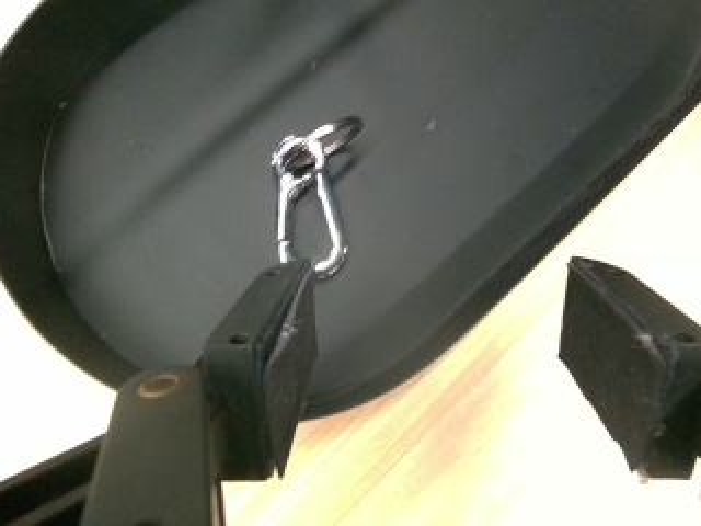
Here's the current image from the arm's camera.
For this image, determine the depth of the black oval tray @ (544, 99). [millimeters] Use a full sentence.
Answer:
The black oval tray @ (544, 99) sits 182 millimeters from the camera.
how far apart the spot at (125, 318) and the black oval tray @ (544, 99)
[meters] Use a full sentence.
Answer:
The direct distance between the spot at (125, 318) and the black oval tray @ (544, 99) works out to 0.172 meters.
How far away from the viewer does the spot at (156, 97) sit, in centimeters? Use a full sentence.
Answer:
The distance between the lens and the spot at (156, 97) is 17.0 centimeters.
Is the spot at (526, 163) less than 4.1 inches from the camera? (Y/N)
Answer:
N.
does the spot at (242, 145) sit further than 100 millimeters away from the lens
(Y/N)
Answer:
Y.
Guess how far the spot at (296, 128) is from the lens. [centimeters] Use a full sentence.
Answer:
The z-distance from the camera to the spot at (296, 128) is 17.3 centimeters.
